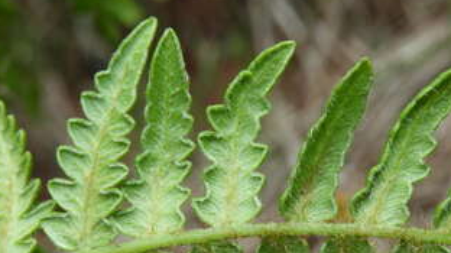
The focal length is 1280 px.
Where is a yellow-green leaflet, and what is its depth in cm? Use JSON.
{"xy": [99, 149], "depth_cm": 11.3}
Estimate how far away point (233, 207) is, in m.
0.11
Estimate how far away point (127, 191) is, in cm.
11.3
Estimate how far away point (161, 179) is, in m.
0.11
